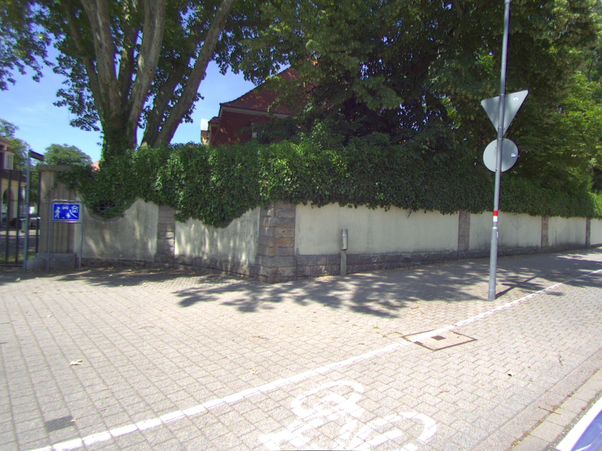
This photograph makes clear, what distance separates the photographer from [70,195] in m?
11.1

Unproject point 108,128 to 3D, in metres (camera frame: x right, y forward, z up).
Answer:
(-6.75, 13.36, 3.28)

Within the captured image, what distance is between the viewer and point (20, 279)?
8.80m

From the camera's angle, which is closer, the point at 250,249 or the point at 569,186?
the point at 250,249

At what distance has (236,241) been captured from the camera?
9.44 meters

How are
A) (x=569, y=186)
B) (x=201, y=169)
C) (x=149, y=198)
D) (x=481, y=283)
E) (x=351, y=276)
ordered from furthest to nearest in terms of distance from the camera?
(x=569, y=186) > (x=149, y=198) > (x=201, y=169) > (x=351, y=276) > (x=481, y=283)

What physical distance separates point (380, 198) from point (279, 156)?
114 inches

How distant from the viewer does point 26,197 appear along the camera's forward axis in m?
10.0

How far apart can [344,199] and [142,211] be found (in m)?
6.00

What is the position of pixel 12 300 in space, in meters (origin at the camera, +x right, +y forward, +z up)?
(-4.88, 6.57, -1.22)

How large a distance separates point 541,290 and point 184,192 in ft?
28.6

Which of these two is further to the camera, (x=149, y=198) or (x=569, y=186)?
(x=569, y=186)

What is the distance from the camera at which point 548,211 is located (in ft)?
47.6

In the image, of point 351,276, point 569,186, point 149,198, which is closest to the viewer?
point 351,276

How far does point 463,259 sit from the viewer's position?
11.3 m

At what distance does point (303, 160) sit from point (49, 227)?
7.86 metres

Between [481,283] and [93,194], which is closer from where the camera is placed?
[481,283]

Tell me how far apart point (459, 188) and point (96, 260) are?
10.9 m

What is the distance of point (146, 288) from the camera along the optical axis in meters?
7.60

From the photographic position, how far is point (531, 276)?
846 cm

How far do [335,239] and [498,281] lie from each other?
374cm

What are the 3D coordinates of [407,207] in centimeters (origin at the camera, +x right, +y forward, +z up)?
(295, 1021, 48)

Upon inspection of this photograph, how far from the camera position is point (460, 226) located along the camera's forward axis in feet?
37.4
